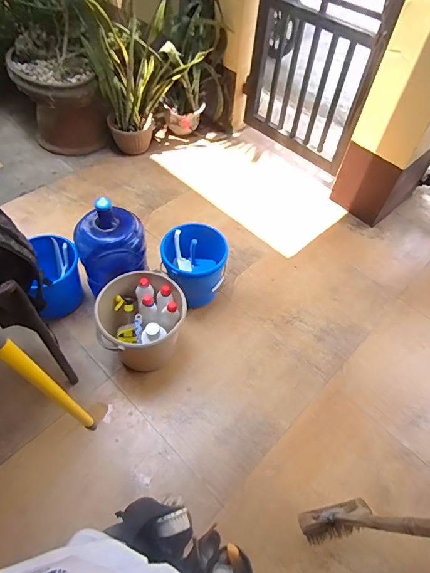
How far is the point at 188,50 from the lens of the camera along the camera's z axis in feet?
6.787

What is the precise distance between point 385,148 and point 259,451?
4.792ft

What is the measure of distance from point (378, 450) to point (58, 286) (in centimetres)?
131.0

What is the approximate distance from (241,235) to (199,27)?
1154 mm

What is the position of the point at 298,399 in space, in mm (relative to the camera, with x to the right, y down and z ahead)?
(313, 424, 1411)

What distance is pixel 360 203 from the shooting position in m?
2.032

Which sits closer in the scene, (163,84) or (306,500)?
(306,500)

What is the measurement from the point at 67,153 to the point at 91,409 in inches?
61.49

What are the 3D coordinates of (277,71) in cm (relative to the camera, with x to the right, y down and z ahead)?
(36.2, -123.4, 215.0)

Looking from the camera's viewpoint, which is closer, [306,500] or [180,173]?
[306,500]

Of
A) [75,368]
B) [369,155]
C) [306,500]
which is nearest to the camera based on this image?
[306,500]

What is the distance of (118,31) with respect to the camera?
187.9 cm

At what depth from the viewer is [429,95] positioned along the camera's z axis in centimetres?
152.8

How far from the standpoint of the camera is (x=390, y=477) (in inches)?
52.17

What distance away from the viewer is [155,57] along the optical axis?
6.320 feet

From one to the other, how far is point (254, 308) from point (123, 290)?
0.604 m

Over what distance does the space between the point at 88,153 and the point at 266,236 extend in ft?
3.843

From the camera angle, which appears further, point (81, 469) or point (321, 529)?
point (81, 469)

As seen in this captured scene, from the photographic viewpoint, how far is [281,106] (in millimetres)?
2243

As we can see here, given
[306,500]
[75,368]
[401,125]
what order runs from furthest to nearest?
[401,125] > [75,368] > [306,500]

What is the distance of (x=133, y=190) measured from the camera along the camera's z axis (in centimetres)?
200.2

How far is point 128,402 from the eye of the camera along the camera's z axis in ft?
4.592

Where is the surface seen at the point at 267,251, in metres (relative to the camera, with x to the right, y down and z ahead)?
(0.267, -0.179, 1.886)
